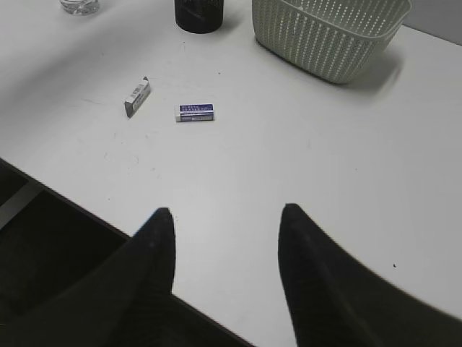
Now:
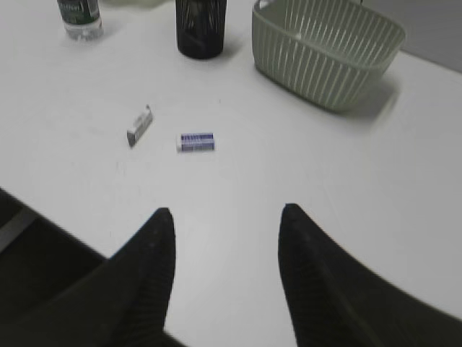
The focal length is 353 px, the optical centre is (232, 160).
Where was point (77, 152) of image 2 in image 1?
[74, 123]
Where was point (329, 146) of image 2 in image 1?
[330, 118]
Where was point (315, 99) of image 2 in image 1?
[317, 71]
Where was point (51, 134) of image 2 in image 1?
[48, 106]
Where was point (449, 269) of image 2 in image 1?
[451, 239]
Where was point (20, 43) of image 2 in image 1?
[16, 16]
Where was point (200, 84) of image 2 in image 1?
[199, 57]
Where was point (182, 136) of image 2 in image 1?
[181, 108]
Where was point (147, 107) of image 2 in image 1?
[145, 78]
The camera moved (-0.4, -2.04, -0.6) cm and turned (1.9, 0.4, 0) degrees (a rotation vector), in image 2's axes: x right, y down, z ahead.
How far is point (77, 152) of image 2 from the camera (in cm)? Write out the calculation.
Same point in image 1: (74, 123)
Lens distortion: small
Corrected for the turn = (74, 123) rotated by (-1.9, -0.4, 0) degrees = (71, 135)
Shift in y = 135 - 152 = -17 px
Pixels from centre = 135 - 160 = -25 px
Depth = (focal length · move down - pixels from centre · move ahead) / shift = (353 · (-2.04) - (-25) · (-0.6)) / (-17) = (-720.12 - 15) / (-17) = -735.12 / (-17) = 43.2 cm
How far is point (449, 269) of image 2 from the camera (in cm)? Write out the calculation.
Same point in image 1: (451, 239)
Lens distortion: small
Corrected for the turn = (451, 239) rotated by (-1.9, -0.4, 0) degrees = (449, 251)
Shift in y = 251 - 269 = -18 px
Pixels from centre = 251 - 160 = 91 px
Depth = (focal length · move down - pixels from centre · move ahead) / shift = (353 · (-2.04) - 91 · (-0.6)) / (-18) = (-720.12 - (-54.6)) / (-18) = -665.52 / (-18) = 37.0 cm
